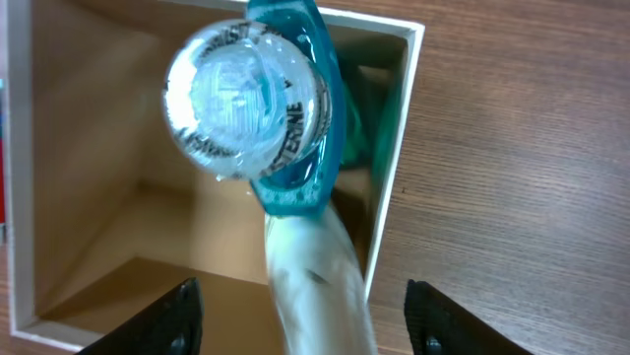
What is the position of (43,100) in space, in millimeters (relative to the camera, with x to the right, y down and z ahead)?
(-141, -40, 166)

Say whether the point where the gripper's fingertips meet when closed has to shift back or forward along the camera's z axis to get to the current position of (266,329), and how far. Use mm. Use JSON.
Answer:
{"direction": "forward", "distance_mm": 116}

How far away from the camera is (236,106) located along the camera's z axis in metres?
0.07

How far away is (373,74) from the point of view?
224 mm

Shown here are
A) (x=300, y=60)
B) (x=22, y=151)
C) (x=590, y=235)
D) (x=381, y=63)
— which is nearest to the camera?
(x=300, y=60)

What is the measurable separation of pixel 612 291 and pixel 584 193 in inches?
3.03

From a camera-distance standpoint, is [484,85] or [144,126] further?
[144,126]

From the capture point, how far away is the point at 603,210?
0.729 ft

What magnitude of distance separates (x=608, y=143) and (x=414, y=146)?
128mm

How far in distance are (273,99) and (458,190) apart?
0.20 meters

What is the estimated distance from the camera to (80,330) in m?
0.18

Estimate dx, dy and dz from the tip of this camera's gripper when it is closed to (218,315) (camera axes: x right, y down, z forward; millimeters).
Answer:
(-64, 60, 122)

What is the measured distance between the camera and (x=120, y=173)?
0.784ft

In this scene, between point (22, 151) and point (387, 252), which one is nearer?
point (22, 151)

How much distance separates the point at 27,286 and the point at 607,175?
1.210 feet

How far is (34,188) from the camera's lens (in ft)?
0.55

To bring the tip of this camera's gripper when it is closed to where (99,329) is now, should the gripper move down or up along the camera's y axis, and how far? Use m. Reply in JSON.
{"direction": "down", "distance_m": 0.055}

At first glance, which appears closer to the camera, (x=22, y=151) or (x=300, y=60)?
(x=300, y=60)

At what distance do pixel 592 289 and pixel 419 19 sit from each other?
232 millimetres

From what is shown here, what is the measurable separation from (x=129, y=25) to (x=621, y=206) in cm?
35.7

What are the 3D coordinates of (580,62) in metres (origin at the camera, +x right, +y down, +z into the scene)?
(0.177, -0.075, 0.209)

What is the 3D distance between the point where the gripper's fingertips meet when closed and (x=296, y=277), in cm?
1.4

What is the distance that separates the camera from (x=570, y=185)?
222mm

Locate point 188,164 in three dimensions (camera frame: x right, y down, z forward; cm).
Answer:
(-9.8, -1.0, 25.3)

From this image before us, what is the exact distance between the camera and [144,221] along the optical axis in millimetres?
266

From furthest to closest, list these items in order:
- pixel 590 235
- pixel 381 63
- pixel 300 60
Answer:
1. pixel 590 235
2. pixel 381 63
3. pixel 300 60

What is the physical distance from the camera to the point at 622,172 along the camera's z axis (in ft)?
0.71
